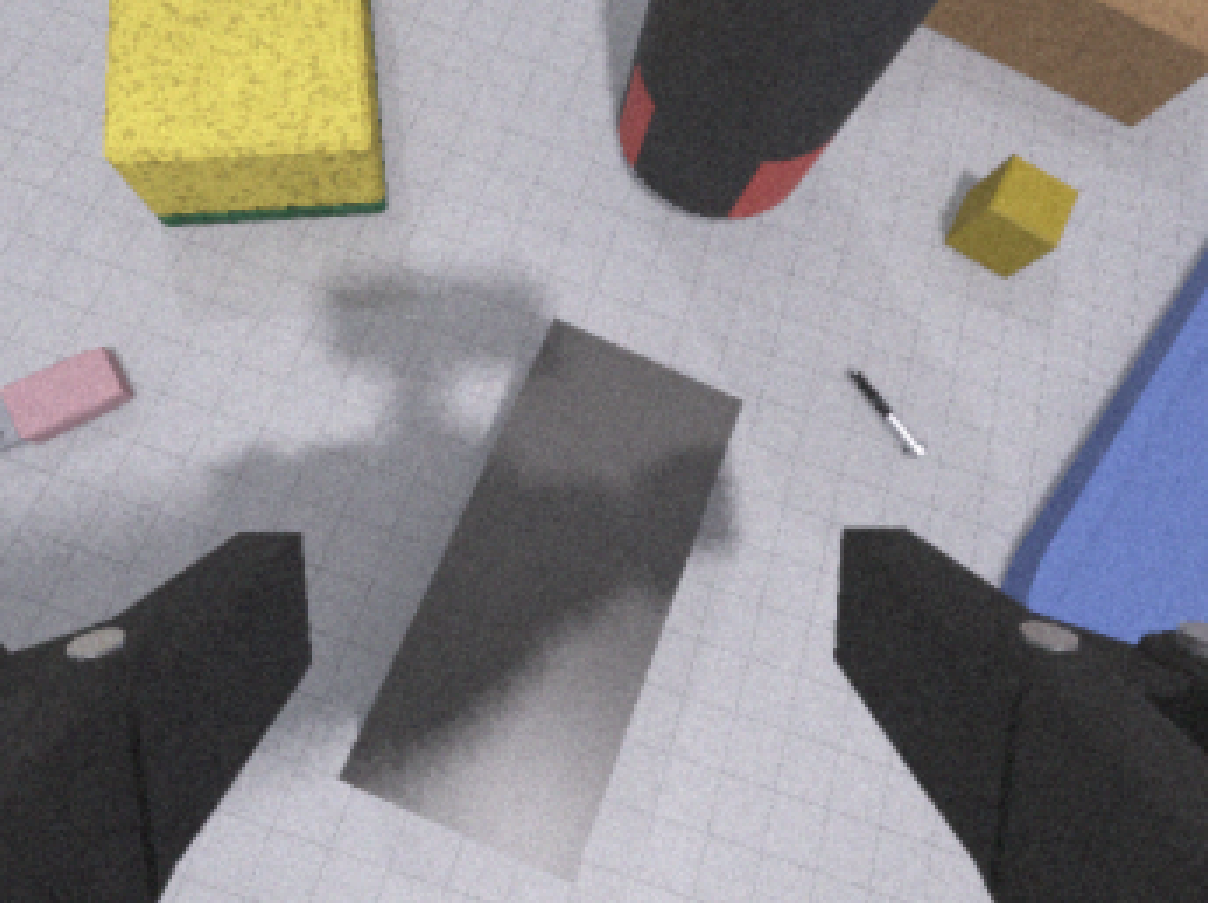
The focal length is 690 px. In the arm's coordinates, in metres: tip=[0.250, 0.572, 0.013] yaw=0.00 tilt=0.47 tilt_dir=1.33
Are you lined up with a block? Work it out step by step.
Block: at (547, 603)
Spot straight below the gripper: (540, 596)
Error right in the image ≈ 0.002 m
Error up in the image ≈ -0.001 m
Image right, in the arm's axes = (cos(yaw), sin(yaw)) = (cos(0.00), sin(0.00)) = (1.000, 0.000)
Image up, in the arm's axes = (-sin(yaw), cos(yaw)) = (0.000, 1.000)
Move = error right · image right + error up · image up = 0.002 · (1.000, 0.000) + (-0.001) · (0.000, 1.000) = (0.002, -0.001) m
New position = tip + move = (0.250, 0.572) + (0.002, -0.001) = (0.252, 0.571) m
Length of the move = √(0.002² + (-0.001)²) = 0.002 m
Lined up (within 0.02 m)? 0.002 < 0.02, so yes
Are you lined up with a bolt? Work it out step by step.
Bolt: at (891, 418)
Spot straight below the gripper: (540, 596)
Error right in the image ≈ 0.109 m
Error up in the image ≈ 0.051 m
Image right, in the arm's axes = (cos(yaw), sin(yaw)) = (cos(0.00), sin(0.00)) = (1.000, 0.000)
Image up, in the arm's axes = (-sin(yaw), cos(yaw)) = (0.000, 1.000)
Move = error right · image right + error up · image up = 0.109 · (1.000, 0.000) + 0.051 · (0.000, 1.000) = (0.109, 0.051) m
New position = tip + move = (0.250, 0.572) + (0.109, 0.051) = (0.359, 0.623) m
Length of the move = √(0.109² + 0.051²) = 0.120 m
Lined up (within 0.02 m)? 0.120 ≥ 0.02, so no
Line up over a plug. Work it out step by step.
Plug: at (50, 400)
Spot straight below the gripper: (540, 596)
Error right in the image ≈ -0.126 m
Error up in the image ≈ 0.050 m
Image right, in the arm's axes = (cos(yaw), sin(yaw)) = (cos(0.00), sin(0.00)) = (1.000, 0.000)
Image up, in the arm's axes = (-sin(yaw), cos(yaw)) = (0.000, 1.000)
Move = error right · image right + error up · image up = -0.126 · (1.000, 0.000) + 0.050 · (0.000, 1.000) = (-0.126, 0.050) m
New position = tip + move = (0.250, 0.572) + (-0.126, 0.050) = (0.124, 0.622) m
Length of the move = √((-0.126)² + 0.050²) = 0.136 m
Lined up already (within 0.02 m)? 0.136 ≥ 0.02, so no
